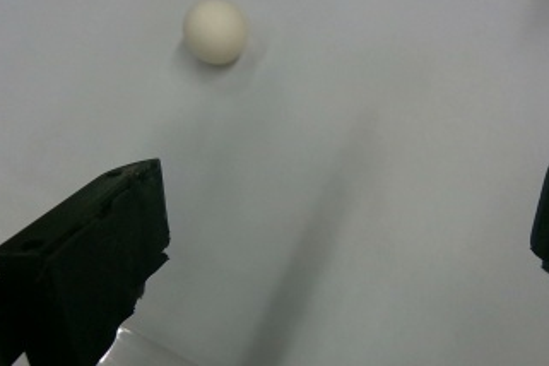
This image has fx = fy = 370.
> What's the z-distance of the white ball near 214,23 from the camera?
22cm
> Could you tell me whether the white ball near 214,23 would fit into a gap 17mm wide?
no
